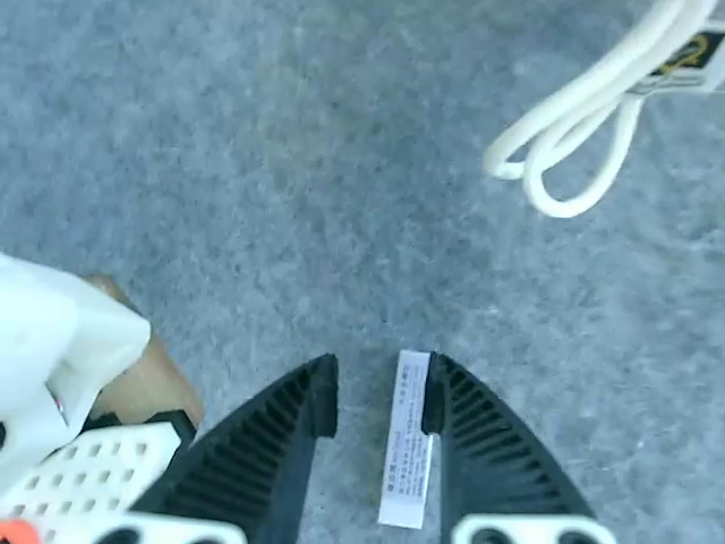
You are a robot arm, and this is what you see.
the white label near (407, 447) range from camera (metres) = 0.176
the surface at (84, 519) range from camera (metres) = 0.178
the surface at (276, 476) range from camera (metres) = 0.089
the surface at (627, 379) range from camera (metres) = 0.189
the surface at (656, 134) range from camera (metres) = 0.207
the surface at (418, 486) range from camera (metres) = 0.173
